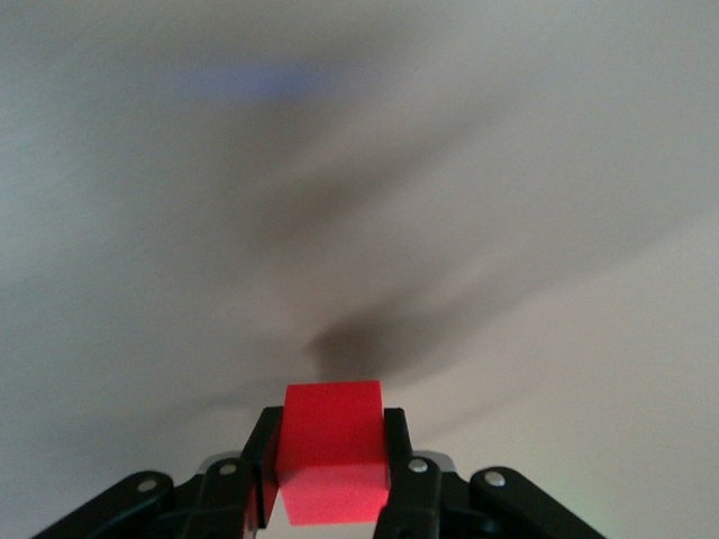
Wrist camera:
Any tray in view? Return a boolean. false
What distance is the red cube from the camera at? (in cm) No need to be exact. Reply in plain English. The camera is 13 cm from the red cube.
